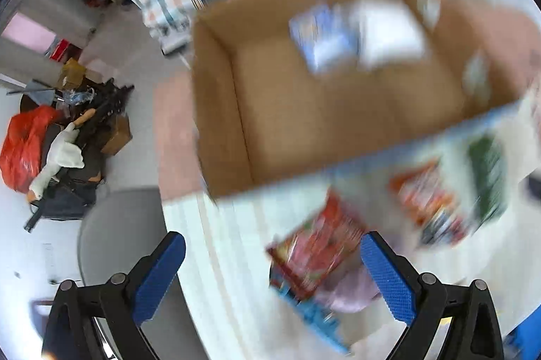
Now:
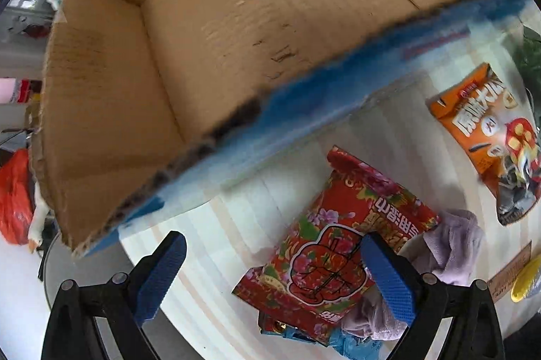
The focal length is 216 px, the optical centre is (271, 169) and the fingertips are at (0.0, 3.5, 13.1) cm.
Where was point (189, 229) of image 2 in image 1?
[232, 217]
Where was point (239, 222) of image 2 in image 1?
[267, 217]
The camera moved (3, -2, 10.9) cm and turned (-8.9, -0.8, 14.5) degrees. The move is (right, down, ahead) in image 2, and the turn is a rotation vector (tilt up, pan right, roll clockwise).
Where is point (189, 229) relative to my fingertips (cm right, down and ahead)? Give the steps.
In image 1: (232, 217)
Lens distortion: too large to triangulate
Estimated depth ≈ 15.4 cm
Right of the camera ≈ -6.4 cm
Down from the camera ≈ 4.6 cm
From the fingertips = (right, down, depth) − fingertips = (-6.4, 4.6, 15.4) − (0.0, 3.5, 13.1) = (-6.4, 1.1, 2.3) cm
Between the fingers? no
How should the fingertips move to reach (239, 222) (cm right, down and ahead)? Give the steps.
In image 1: (267, 217)
Lens distortion: small
Without the rotation = (267, 217) rotated by (8.9, 0.8, -14.5) degrees = (278, 182)
Disparity in y = 182 − 222 = -40 px
Pixels from centre = 182 − 169 = 13 px
Depth = (focal length × move down − pixels from centre × move ahead) ÷ disparity = (216 × (-2) − 13 × 10.9) ÷ (-40) = (-432 − 141.7) ÷ (-40) = -573.7 ÷ (-40) = 14.3 cm
Right of the camera = (x − centre x) × depth ÷ focal length = (239 − 271) × 14.3 ÷ 216 = -2.1 cm
Down from the camera = (y − centre y) × depth ÷ focal length = (222 − 169) × 14.3 ÷ 216 = 3.5 cm
From the fingertips = (right, down, depth) − fingertips = (-2.1, 3.5, 14.3) − (0.0, 3.5, 13.1) = (-2.1, 0.0, 1.2) cm
Between the fingers? maybe
